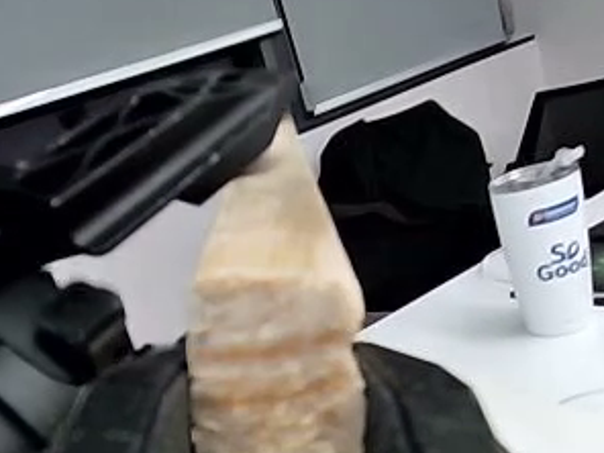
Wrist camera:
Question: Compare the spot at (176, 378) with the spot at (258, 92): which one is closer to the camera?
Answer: The spot at (176, 378)

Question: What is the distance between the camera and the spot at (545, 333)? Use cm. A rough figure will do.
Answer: 69 cm

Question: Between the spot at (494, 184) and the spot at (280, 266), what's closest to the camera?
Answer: The spot at (280, 266)

